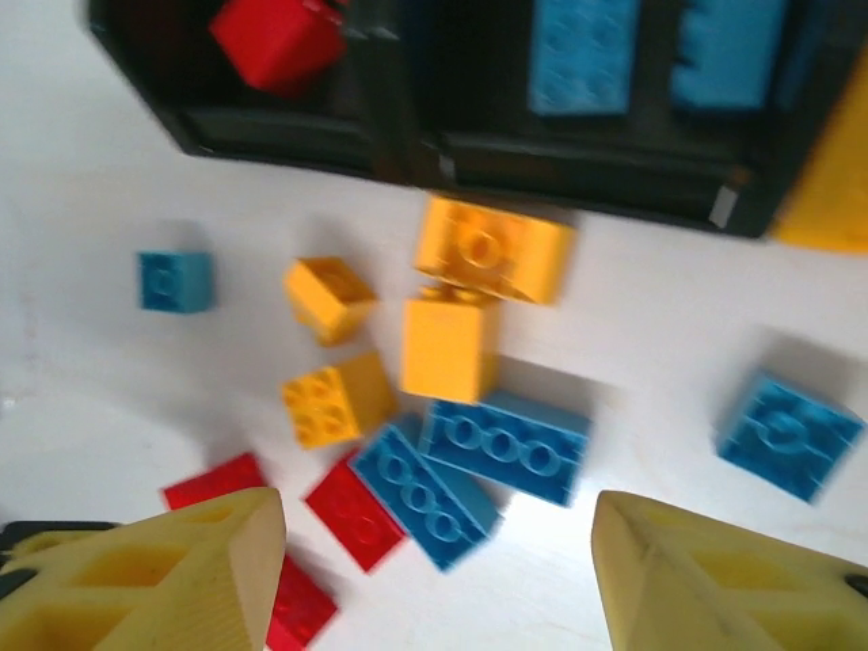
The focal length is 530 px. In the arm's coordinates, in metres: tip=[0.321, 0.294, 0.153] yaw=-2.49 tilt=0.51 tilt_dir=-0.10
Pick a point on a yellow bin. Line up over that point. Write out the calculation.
Yellow bin: at (827, 176)
Where the gripper would land: (563, 367)
Offset right in the image ≈ 0.074 m
Offset up in the image ≈ 0.068 m
Image right, in the arm's axes = (cos(yaw), sin(yaw)) = (cos(-2.49), sin(-2.49)) = (-0.795, -0.606)
Image up, in the arm's axes = (-sin(yaw), cos(yaw)) = (0.606, -0.795)
Move = offset right · image right + offset up · image up = 0.074 · (-0.795, -0.606) + 0.068 · (0.606, -0.795) = (-0.018, -0.099) m
Target = tip + move = (0.321, 0.294) + (-0.018, -0.099) = (0.303, 0.195) m
Length of the move = √((-0.018)² + (-0.099)²) = 0.101 m
Lined up before moving (within 0.02 m)? 0.101 ≥ 0.02, so no
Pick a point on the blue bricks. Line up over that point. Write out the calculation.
Blue bricks: at (506, 448)
Where the gripper would land: (563, 367)
Offset right in the image ≈ -0.019 m
Offset up in the image ≈ -0.031 m
Image right, in the arm's axes = (cos(yaw), sin(yaw)) = (cos(-2.49), sin(-2.49)) = (-0.795, -0.606)
Image up, in the arm's axes = (-sin(yaw), cos(yaw)) = (0.606, -0.795)
Move = offset right · image right + offset up · image up = -0.019 · (-0.795, -0.606) + (-0.031) · (0.606, -0.795) = (-0.004, 0.036) m
Target = tip + move = (0.321, 0.294) + (-0.004, 0.036) = (0.317, 0.330) m
Length of the move = √((-0.004)² + 0.036²) = 0.036 m
Lined up before moving (within 0.02 m)? 0.036 ≥ 0.02, so no
